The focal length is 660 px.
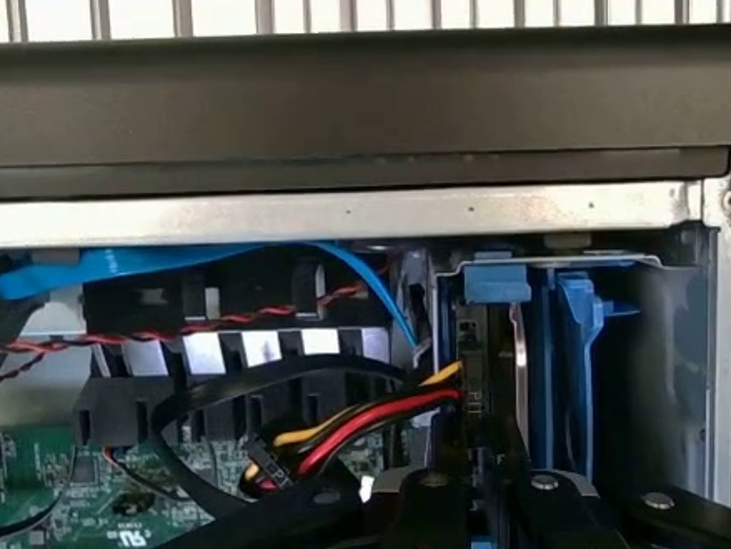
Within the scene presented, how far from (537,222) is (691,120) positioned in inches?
1.68

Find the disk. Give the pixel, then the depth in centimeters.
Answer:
[495, 380], 17.7 centimeters

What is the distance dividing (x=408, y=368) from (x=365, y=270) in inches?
1.67

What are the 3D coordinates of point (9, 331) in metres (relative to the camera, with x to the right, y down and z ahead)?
(-0.107, 0.017, 0.207)

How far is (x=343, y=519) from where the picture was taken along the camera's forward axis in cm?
9.8

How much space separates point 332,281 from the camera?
220 mm

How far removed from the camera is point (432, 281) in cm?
17.4

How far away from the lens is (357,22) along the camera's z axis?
12.46 inches

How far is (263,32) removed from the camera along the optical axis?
321 millimetres

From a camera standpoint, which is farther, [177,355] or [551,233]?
[177,355]

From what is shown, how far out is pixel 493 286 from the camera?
163mm

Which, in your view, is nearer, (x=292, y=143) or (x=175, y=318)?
(x=292, y=143)

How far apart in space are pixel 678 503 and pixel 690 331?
0.280 feet

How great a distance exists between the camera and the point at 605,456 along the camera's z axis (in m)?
0.22

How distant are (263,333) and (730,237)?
0.15 meters

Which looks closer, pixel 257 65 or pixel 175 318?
pixel 257 65

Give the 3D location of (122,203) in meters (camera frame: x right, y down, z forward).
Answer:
(-0.056, -0.017, 0.157)

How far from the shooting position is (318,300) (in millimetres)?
220
